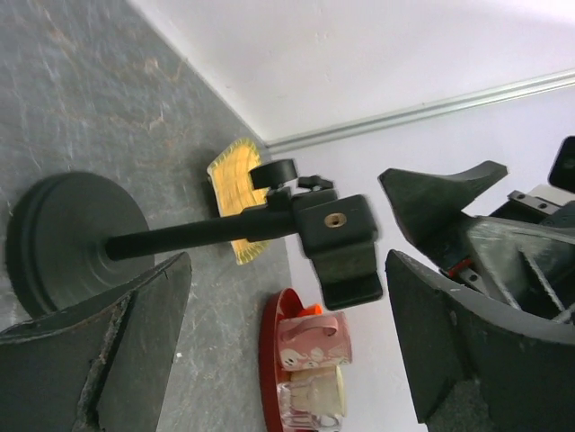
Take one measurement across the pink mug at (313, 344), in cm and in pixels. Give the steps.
True size ≈ 8.8 cm
Edges: (310, 316), (317, 367)
Size in the image = sqrt((317 - 310)^2 + (367 - 316)^2) = 51 px
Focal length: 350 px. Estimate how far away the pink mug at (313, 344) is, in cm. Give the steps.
Distance = focal length * true size / size in the image = 350 * 8.8 / 51 = 60.4 cm
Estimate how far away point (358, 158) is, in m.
0.859
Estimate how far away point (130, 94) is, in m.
0.328
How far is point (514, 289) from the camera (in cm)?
20.0
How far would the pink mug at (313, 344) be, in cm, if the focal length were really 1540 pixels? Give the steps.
Distance = focal length * true size / size in the image = 1540 * 8.8 / 51 = 265.7 cm
